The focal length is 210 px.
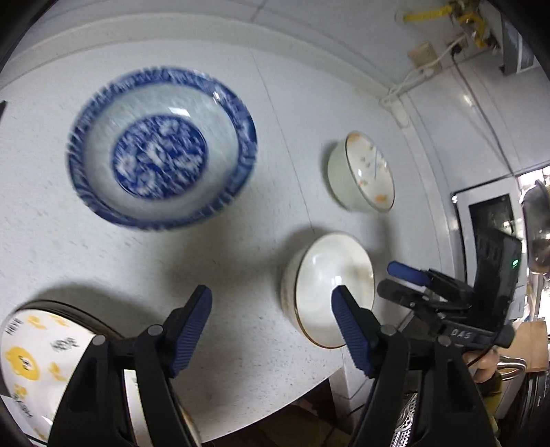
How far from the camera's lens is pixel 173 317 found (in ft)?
0.260

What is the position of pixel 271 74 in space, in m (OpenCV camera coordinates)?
(-0.001, -0.253, 0.273)

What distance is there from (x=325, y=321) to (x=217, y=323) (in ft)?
0.415

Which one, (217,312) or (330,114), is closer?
(217,312)

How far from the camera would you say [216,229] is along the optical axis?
19.3 centimetres

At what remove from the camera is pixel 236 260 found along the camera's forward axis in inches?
7.77

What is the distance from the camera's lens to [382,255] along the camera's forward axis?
1.044 feet

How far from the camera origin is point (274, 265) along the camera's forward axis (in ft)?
0.706

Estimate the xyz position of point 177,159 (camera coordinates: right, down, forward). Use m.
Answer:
(-0.095, -0.072, 0.187)

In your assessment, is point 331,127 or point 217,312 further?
point 331,127

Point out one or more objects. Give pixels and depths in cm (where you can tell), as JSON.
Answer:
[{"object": "blue-patterned bowl", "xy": [162, 151], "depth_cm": 18.0}, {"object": "speckled desk", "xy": [241, 241], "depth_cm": 20.2}, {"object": "yellow-print plates", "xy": [38, 358]}, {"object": "plain white bowl", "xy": [330, 289]}]

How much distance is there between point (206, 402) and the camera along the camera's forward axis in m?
0.150

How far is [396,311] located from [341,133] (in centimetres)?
34.5

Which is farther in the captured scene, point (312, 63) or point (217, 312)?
point (312, 63)

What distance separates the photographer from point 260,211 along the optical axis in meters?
0.218

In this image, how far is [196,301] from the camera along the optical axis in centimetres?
9.1

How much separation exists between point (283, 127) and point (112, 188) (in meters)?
0.216

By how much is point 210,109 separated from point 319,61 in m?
0.345
